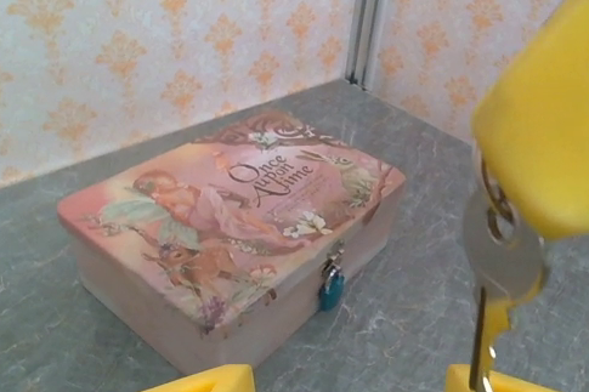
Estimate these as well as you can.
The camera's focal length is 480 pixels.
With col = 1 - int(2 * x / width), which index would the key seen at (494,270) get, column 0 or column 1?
column 0
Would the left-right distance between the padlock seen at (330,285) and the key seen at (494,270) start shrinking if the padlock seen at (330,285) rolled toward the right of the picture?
yes
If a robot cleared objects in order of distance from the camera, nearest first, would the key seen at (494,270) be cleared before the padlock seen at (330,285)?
yes
